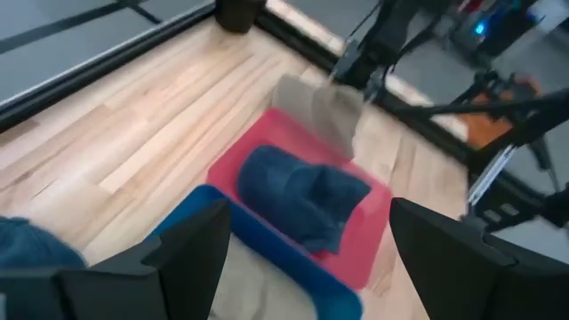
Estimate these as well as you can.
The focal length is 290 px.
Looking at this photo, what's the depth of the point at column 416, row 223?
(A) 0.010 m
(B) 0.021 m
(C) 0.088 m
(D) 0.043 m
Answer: (C)
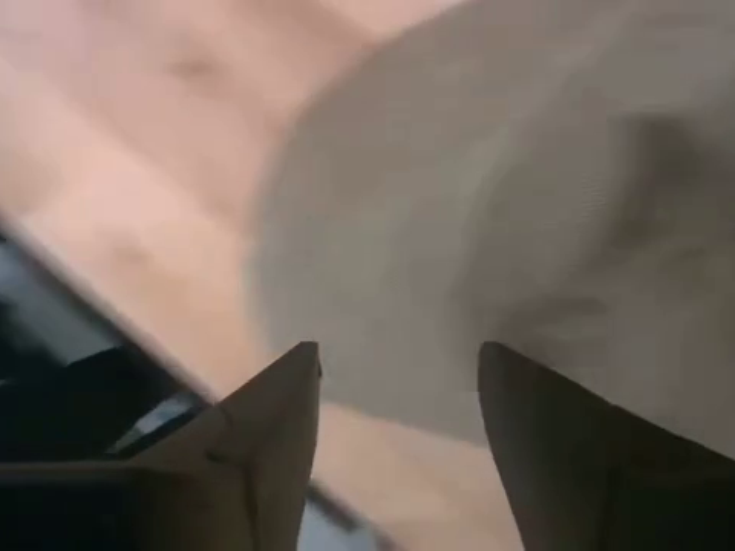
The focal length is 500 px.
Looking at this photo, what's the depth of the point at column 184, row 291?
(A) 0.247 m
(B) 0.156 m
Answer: (A)
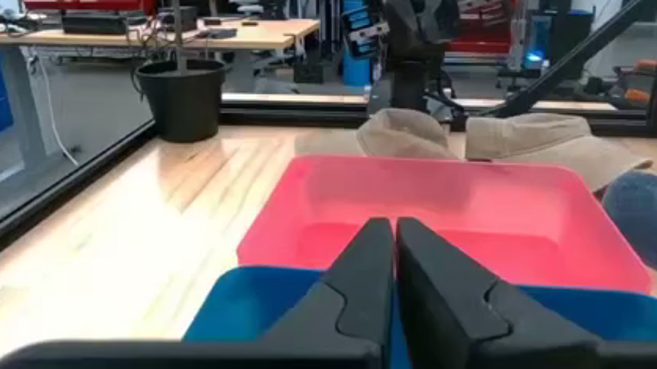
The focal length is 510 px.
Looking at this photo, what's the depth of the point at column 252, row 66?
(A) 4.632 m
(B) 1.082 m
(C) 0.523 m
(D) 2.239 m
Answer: (D)
